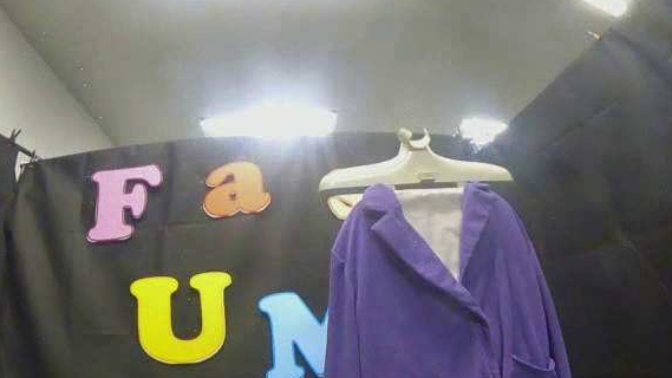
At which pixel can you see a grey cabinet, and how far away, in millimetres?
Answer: grey cabinet not found
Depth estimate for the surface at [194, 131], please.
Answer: ~3304 mm
